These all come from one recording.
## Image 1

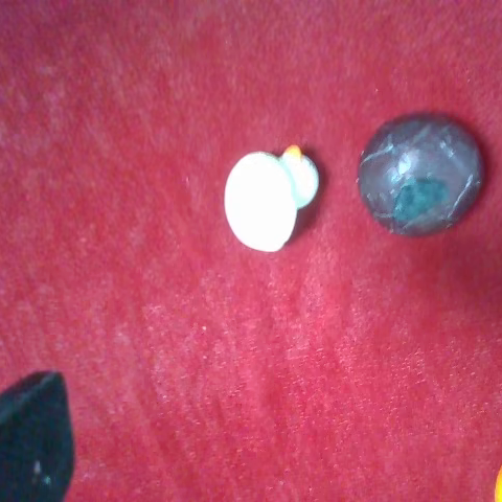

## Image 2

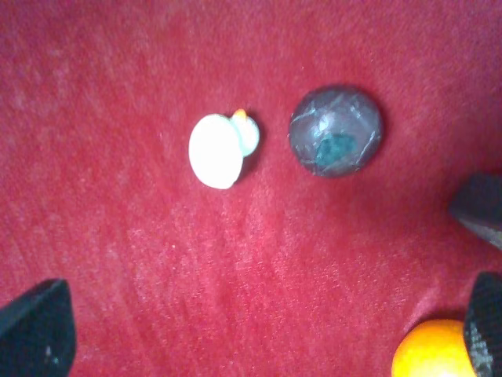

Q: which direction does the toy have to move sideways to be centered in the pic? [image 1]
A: left
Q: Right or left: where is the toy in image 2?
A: right
